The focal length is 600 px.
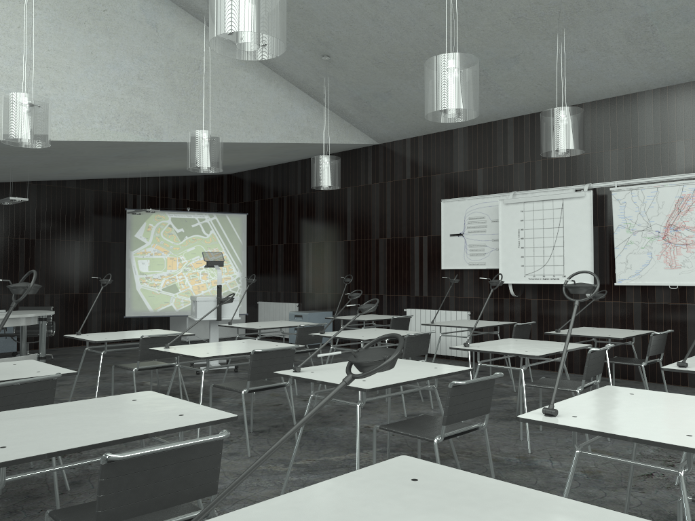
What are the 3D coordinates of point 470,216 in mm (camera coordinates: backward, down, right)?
(-8206, -606, 1679)

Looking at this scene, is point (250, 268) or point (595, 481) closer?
point (595, 481)

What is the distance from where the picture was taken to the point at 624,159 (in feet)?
22.5

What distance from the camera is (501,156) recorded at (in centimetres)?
796

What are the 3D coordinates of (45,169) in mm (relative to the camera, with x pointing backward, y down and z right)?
(-8233, -1239, -4136)

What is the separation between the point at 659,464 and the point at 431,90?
9.13 feet

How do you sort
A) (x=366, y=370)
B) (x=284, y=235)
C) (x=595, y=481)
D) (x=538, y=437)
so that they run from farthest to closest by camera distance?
(x=284, y=235), (x=538, y=437), (x=595, y=481), (x=366, y=370)

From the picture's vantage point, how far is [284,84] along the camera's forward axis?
8.12 meters

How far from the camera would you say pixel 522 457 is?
12.8ft

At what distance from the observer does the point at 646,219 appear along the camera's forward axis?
21.5 ft

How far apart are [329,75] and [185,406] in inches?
244

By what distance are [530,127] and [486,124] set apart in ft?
2.13

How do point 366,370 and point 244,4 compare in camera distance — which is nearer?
point 366,370

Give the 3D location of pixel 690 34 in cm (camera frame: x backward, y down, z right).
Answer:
(-578, -217, 330)

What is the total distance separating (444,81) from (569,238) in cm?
383

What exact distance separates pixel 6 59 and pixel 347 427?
4.63 meters

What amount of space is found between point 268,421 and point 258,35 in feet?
10.2

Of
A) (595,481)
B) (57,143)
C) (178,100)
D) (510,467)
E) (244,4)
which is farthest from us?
(178,100)

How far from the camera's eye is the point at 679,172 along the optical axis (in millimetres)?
6462

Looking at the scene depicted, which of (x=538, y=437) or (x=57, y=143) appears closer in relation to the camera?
(x=538, y=437)

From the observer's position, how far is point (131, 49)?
657cm

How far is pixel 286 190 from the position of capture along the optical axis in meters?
11.0

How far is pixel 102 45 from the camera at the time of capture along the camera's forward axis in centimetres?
633
